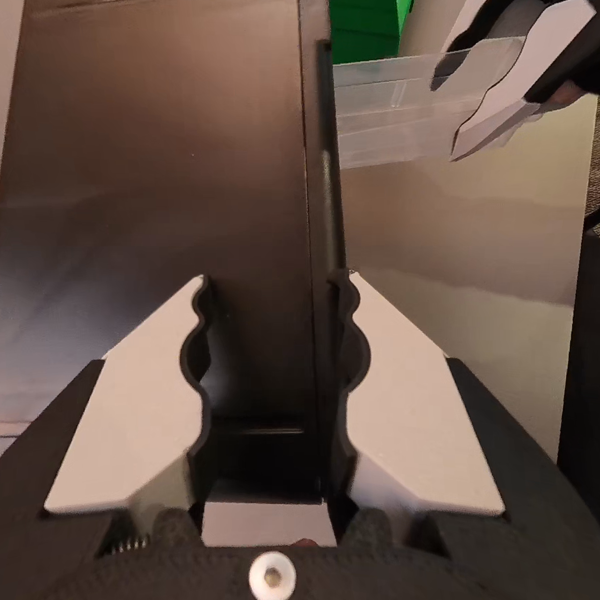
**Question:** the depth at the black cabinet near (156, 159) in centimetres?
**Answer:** about 16.9 centimeters

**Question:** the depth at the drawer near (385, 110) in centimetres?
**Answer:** about 28.3 centimeters

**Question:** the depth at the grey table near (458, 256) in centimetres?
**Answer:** about 37.7 centimeters

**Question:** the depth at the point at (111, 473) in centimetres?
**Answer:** about 6.3 centimeters

